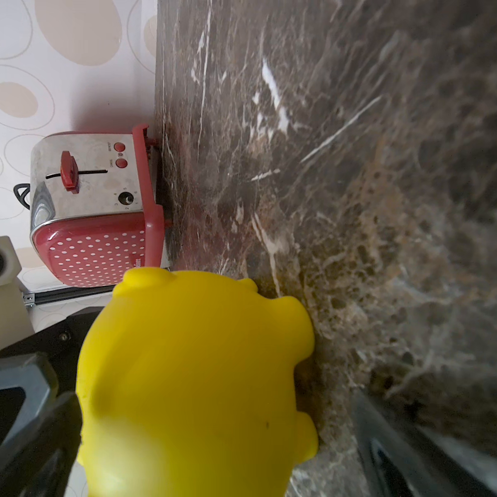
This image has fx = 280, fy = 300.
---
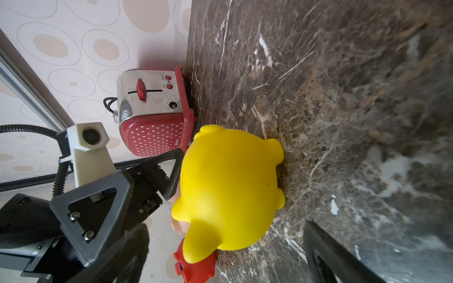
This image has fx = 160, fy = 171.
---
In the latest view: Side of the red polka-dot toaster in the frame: left.
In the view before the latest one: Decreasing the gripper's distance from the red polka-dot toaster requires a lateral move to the left.
